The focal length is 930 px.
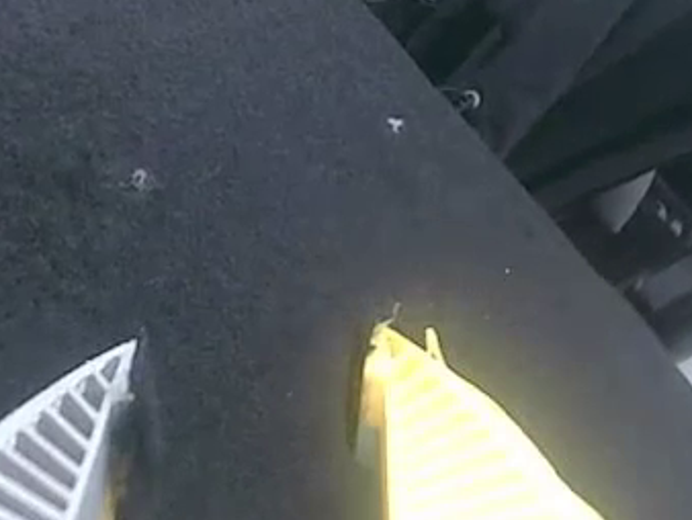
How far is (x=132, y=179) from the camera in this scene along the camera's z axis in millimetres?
259

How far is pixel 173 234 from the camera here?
25.9 centimetres

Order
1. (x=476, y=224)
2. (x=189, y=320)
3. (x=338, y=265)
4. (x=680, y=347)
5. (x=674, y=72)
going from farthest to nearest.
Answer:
(x=680, y=347), (x=674, y=72), (x=476, y=224), (x=338, y=265), (x=189, y=320)

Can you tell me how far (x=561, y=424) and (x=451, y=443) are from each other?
24.2 cm

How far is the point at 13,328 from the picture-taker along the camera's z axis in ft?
0.687

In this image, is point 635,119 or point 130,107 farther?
point 635,119

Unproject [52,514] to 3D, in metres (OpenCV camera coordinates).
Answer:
(-0.030, 0.026, 0.094)

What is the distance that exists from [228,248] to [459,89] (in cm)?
29.5

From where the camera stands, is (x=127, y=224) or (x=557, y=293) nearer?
(x=127, y=224)

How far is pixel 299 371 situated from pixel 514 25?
0.998ft

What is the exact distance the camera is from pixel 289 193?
30.5 cm

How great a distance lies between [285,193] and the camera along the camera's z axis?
11.95 inches

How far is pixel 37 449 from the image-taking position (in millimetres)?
103

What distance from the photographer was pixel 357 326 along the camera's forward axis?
29.3 centimetres

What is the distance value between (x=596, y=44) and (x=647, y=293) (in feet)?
3.379

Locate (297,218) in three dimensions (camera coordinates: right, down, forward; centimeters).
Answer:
(-1.6, -1.4, 30.1)

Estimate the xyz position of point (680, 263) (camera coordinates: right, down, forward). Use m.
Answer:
(0.486, 0.003, 1.427)

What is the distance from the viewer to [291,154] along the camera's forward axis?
0.317m

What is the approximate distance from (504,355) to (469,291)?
25mm

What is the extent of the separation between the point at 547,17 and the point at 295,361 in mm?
305

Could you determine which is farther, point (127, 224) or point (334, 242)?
point (334, 242)

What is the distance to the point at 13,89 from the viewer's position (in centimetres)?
24.7

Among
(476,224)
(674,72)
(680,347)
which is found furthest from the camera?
(680,347)
